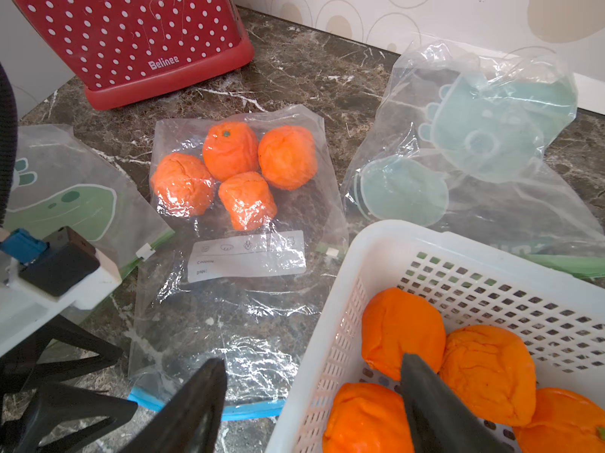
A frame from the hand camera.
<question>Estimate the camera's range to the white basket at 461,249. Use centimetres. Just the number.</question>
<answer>18.6</answer>
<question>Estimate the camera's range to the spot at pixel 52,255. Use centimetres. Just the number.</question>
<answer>16.7</answer>
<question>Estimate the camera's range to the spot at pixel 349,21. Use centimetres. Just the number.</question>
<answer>48.0</answer>
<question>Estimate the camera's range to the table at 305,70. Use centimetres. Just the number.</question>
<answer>44.3</answer>
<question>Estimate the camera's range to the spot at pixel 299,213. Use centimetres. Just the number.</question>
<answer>33.4</answer>
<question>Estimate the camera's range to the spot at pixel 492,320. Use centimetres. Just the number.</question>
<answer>21.6</answer>
